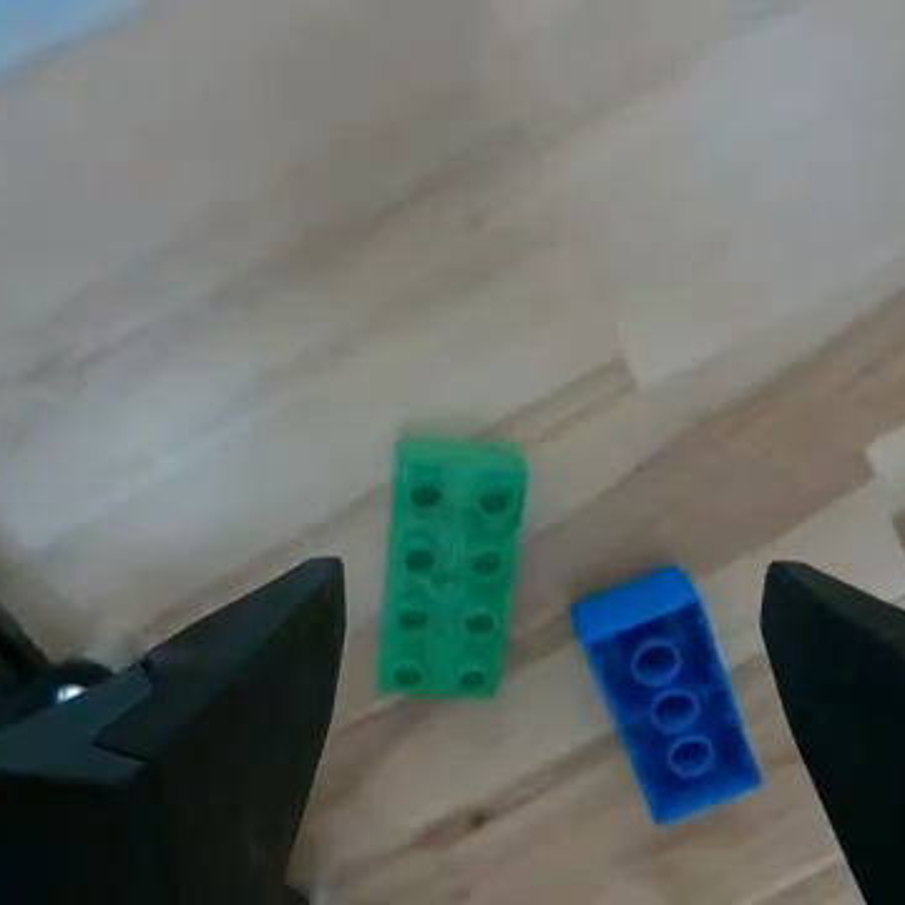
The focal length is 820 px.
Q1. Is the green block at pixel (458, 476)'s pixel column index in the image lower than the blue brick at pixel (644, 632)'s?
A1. yes

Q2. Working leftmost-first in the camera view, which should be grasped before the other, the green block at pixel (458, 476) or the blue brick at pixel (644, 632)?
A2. the green block

